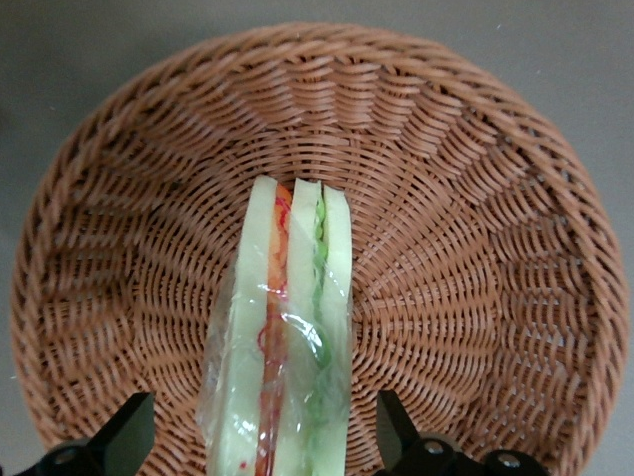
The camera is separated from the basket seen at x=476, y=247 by 0.213 meters.
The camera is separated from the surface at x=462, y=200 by 0.208 meters.
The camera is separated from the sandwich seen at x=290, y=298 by 0.147 meters.
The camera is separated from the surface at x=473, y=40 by 0.212 meters.
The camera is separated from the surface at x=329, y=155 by 0.211 meters.
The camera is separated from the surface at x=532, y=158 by 0.176 meters.
